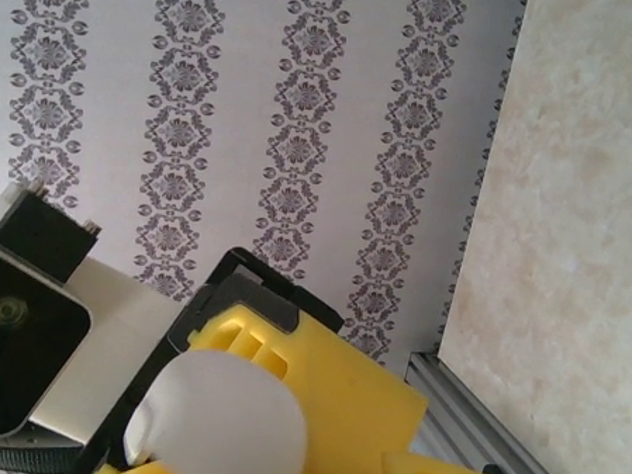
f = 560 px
Operator: Quick one: depth of pixel (185, 176) in millimeters?
Robot: 624 millimetres
Operator: checking depth order, pixel (173, 328) or pixel (331, 218) nearer the camera?
Robot: pixel (173, 328)
Operator: In this picture, how far from the camera is pixel (373, 162) in millimeters?
Robot: 673 millimetres
Operator: Is pixel (339, 412) more remote from the camera than pixel (339, 61)?
Robot: no
Operator: Taking 800 millimetres as the threshold, is pixel (149, 156) beyond it from the camera?
Robot: no
Operator: Say how far pixel (173, 328) is from pixel (331, 218). I need it in millimeters.
Robot: 528 millimetres
